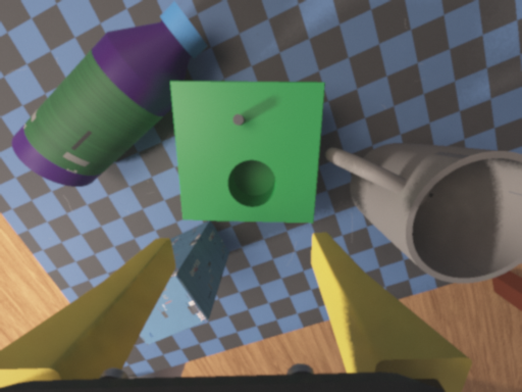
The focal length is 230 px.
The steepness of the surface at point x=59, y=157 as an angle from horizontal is 25°.
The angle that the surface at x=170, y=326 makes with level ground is 0°.
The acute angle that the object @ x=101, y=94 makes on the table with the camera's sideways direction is 38°.
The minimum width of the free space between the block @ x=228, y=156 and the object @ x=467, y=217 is 1 cm.
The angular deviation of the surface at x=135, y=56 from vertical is 62°.
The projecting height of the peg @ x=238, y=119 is 1 cm.
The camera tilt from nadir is 17°.
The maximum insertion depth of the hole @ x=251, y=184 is 3 cm.
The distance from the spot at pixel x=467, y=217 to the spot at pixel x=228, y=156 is 18 cm.
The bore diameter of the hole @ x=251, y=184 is 3 cm.
